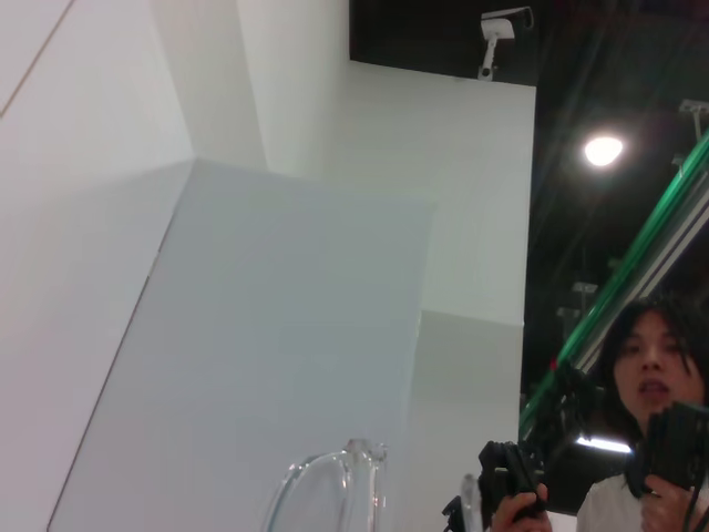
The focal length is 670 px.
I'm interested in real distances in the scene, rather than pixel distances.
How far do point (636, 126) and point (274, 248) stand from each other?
3.196 m

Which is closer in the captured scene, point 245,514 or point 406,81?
point 245,514

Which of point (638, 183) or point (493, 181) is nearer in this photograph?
point (493, 181)

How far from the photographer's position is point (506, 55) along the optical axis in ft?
8.733

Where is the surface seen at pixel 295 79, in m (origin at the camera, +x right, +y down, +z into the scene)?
(-0.136, -0.499, 1.776)

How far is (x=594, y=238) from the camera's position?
4.415 metres

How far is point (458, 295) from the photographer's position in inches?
83.74

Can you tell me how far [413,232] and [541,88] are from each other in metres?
2.866

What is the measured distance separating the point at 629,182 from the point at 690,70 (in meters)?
0.803

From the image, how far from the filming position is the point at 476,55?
2.675 meters

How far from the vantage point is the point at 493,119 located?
2577mm

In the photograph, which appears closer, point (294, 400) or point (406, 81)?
point (294, 400)

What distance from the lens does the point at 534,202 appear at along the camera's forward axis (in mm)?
4298

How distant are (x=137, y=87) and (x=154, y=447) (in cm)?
44.2

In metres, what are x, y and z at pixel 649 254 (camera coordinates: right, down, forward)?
(1.562, -0.077, 3.518)

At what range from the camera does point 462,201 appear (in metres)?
2.342

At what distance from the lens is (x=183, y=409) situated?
2.765 feet

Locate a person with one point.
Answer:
[654,378]
